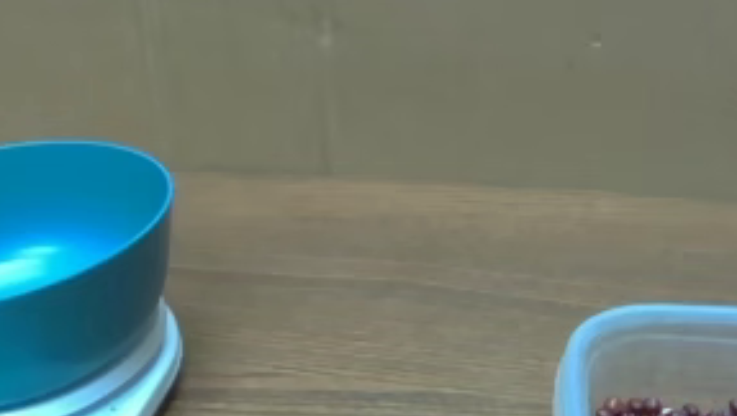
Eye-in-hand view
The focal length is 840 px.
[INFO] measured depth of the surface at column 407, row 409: 40.0 cm.
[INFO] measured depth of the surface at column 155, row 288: 37.7 cm.
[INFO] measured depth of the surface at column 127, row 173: 42.6 cm.
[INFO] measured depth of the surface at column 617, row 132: 59.0 cm.
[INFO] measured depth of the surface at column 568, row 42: 57.1 cm.
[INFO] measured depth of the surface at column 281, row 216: 59.1 cm.
